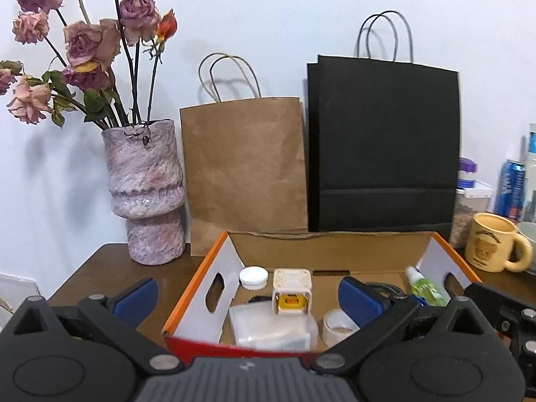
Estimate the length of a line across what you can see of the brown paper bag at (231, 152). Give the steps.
Real span ~ 20.4 cm
Edge pixels: (184, 156), (303, 147)
Span in pixels = sqrt((303 - 184)**2 + (156 - 147)**2) = 119 px
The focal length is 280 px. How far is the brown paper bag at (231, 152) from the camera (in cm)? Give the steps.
Distance from the camera = focal length * real span / span in pixels = 280 * 20.4 / 119 = 48.0 cm
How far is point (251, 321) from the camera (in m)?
0.278
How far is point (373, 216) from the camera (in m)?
0.419
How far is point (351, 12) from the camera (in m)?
0.412
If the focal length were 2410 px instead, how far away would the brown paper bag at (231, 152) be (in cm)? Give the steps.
Distance from the camera = focal length * real span / span in pixels = 2410 * 20.4 / 119 = 413.1 cm
